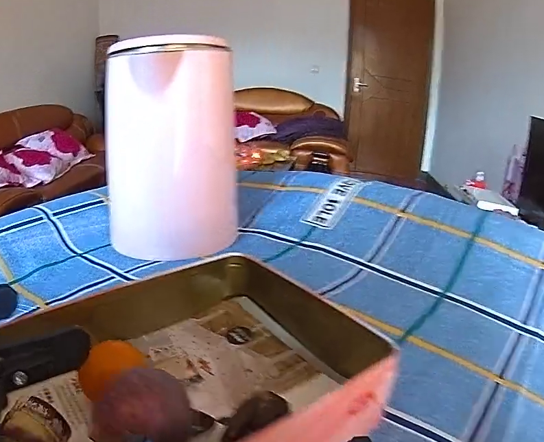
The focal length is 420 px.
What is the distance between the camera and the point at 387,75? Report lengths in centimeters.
The depth is 410.3 centimeters.

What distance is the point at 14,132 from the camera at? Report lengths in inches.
Its depth is about 101.0 inches.

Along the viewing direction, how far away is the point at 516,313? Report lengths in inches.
Estimated at 12.3 inches.

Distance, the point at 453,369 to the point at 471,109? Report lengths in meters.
~3.418 meters

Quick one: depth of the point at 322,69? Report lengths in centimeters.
The point at 322,69 sits about 410.1 centimeters away.

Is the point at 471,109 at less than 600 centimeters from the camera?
yes

